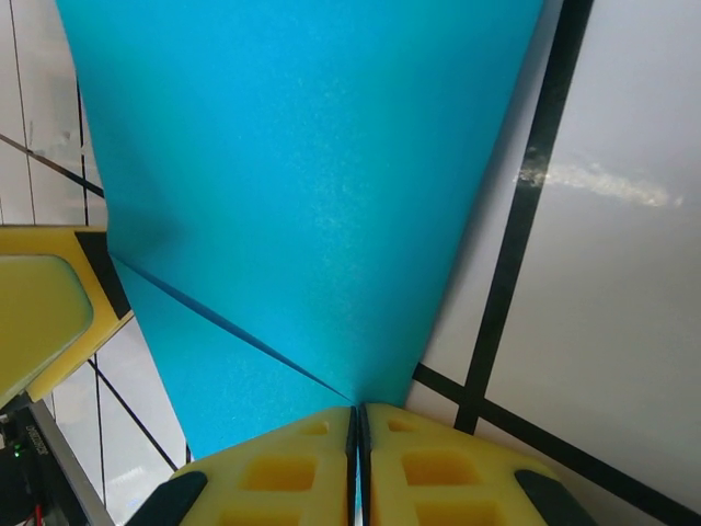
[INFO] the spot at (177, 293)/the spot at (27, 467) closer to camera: spot at (177, 293)
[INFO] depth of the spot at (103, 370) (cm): 22.4
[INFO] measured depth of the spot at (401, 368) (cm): 8.6
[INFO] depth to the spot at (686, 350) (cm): 5.5
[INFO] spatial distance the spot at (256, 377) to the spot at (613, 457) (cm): 7.8
